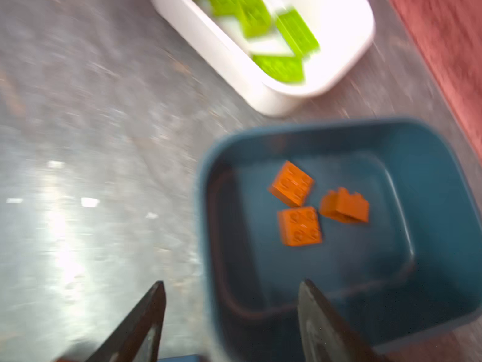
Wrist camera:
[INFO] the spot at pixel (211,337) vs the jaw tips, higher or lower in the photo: Lower.
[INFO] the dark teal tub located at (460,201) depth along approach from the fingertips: 0.095 meters.
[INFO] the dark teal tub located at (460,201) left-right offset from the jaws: 0.215 meters right.
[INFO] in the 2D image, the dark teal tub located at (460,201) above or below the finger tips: Above.
